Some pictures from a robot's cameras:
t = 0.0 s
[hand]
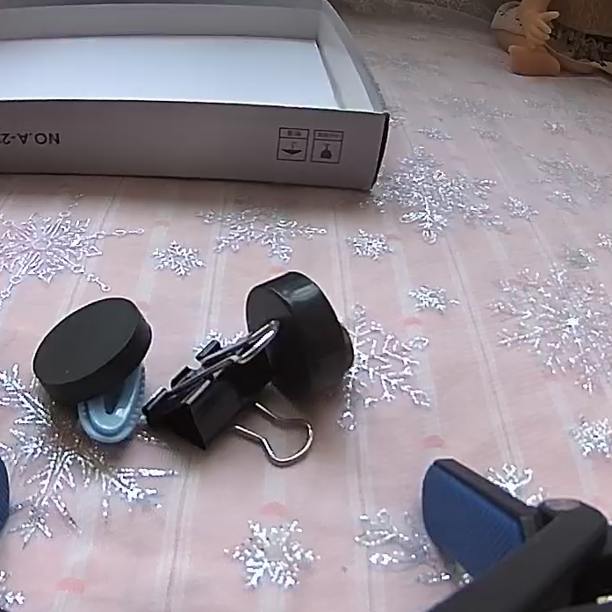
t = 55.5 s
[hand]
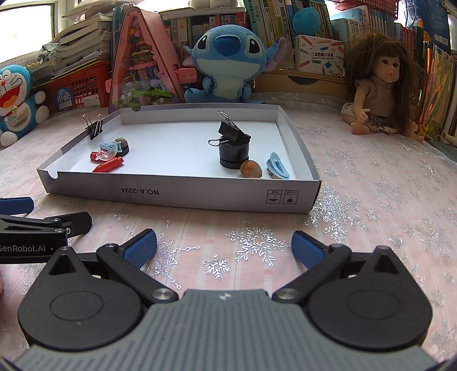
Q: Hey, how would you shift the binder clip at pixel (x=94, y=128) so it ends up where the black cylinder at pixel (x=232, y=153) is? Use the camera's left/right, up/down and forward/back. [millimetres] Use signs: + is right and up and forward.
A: (+216, -55, -59)
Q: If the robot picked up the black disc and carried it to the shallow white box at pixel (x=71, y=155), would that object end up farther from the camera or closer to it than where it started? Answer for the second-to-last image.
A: farther
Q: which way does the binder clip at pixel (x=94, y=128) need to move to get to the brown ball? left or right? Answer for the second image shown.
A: right
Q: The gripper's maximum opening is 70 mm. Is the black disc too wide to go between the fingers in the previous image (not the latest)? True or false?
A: false
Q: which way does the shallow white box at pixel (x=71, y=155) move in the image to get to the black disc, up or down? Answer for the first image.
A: down
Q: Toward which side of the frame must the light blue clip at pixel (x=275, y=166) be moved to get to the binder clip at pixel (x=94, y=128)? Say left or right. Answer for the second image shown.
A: left
